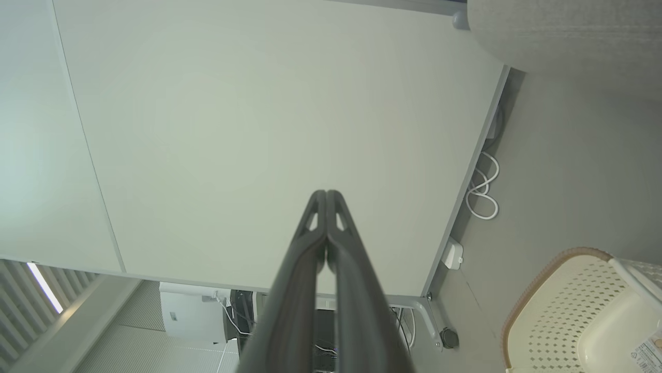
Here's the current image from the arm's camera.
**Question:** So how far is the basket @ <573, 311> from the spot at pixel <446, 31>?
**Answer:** Approximately 641 mm.

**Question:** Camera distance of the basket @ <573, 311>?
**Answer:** Somewhere near 420 mm.

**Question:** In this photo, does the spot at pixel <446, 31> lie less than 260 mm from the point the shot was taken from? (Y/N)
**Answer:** N

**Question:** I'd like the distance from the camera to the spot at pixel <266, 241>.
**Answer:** I'd say 894 mm.

